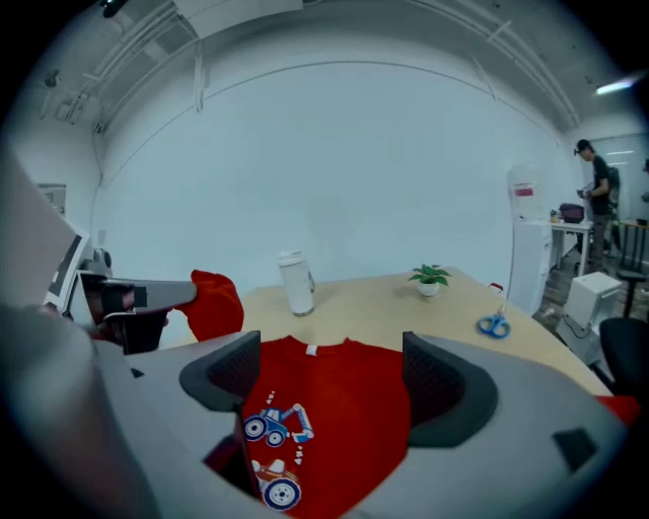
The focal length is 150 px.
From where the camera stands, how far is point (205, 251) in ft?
2.581

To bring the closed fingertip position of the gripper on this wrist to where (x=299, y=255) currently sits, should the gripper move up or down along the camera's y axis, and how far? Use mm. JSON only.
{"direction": "up", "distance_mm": 62}

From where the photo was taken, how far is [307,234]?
2.563 ft

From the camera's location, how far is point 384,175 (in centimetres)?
70.4

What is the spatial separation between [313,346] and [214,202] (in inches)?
35.93

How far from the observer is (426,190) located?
71.0 centimetres

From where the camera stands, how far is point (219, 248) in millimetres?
787

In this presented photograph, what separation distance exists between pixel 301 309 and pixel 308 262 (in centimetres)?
39.2

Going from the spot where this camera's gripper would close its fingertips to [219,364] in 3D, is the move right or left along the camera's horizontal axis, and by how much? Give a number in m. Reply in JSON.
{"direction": "left", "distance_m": 0.036}

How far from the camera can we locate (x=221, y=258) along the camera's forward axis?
2.617ft

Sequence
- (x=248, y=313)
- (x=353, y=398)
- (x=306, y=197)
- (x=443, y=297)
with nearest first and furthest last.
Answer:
(x=353, y=398) < (x=443, y=297) < (x=248, y=313) < (x=306, y=197)

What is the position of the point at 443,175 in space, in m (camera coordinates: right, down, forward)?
(0.670, -0.476, 0.686)

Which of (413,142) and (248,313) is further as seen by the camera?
(413,142)

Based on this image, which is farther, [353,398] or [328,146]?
[328,146]

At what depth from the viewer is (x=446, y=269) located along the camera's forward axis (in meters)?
0.548

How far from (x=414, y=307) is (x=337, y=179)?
0.670 metres

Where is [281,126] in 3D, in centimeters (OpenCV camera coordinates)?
(-24.7, -73.1, 66.8)

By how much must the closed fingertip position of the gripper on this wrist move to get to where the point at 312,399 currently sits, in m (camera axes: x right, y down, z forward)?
(-0.013, 0.155, 0.072)

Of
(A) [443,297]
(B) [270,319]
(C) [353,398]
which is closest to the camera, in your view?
(C) [353,398]

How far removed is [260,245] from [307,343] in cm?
62.2

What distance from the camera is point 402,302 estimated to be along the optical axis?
0.406m

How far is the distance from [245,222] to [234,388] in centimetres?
85.3

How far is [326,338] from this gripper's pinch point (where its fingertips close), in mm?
259

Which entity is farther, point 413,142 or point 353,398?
point 413,142

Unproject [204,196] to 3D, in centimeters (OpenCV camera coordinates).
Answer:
(-71.7, -37.1, 72.5)

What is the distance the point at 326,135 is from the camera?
26.95 inches

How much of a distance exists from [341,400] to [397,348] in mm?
145
